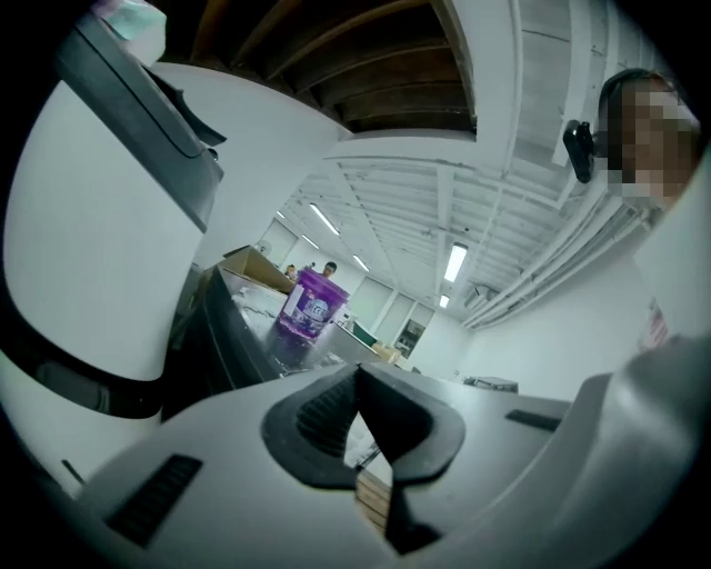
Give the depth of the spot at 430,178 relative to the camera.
165.1 cm.

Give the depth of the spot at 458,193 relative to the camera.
159.2 cm.

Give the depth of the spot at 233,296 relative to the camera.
34.8 cm.

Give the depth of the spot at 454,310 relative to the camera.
412.7 cm.

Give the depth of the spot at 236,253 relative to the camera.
88.2 cm.

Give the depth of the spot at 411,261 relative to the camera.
388.7 cm.

